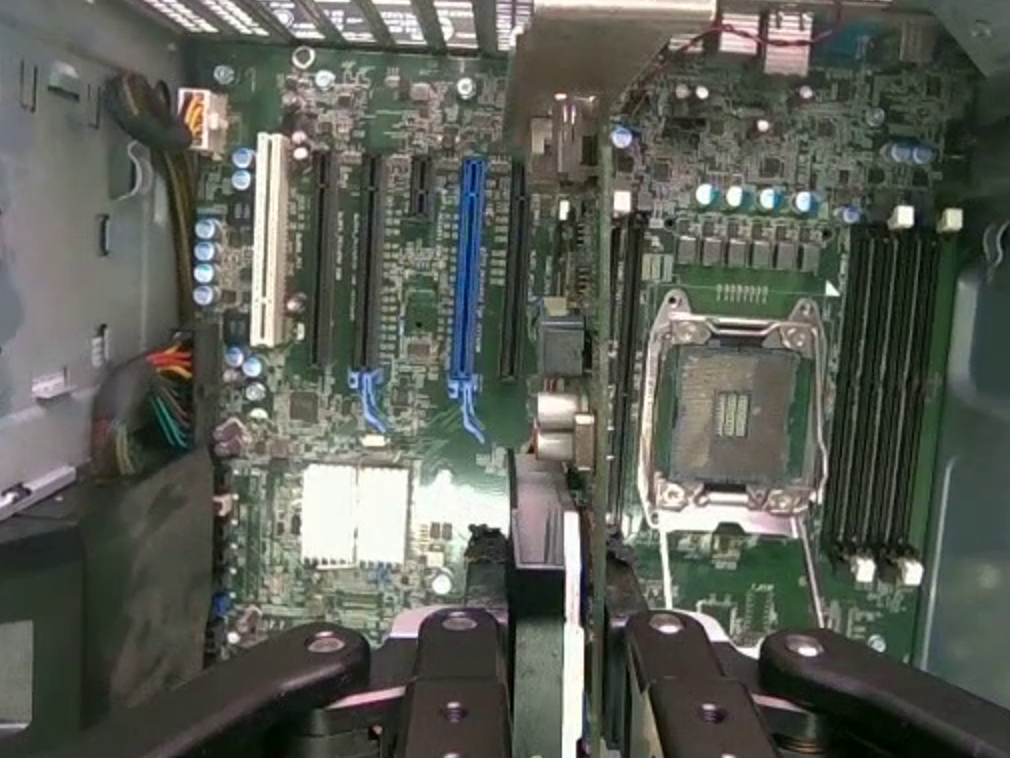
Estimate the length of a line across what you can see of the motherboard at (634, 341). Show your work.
True span ≈ 30.5 cm
Endpoints: (224, 341), (944, 341)
Span in pixels = 944 - 224 = 720 px
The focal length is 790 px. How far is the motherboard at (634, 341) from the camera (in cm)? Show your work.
Distance from the camera = focal length × true span / span in pixels = 790 × 30.5 / 720 = 33.5 cm
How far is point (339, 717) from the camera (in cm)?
9.2
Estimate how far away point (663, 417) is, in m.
0.34
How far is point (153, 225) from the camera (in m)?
0.31
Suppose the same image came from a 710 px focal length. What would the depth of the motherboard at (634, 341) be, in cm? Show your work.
Distance from the camera = focal length × true span / span in pixels = 710 × 30.5 / 720 = 30.1 cm
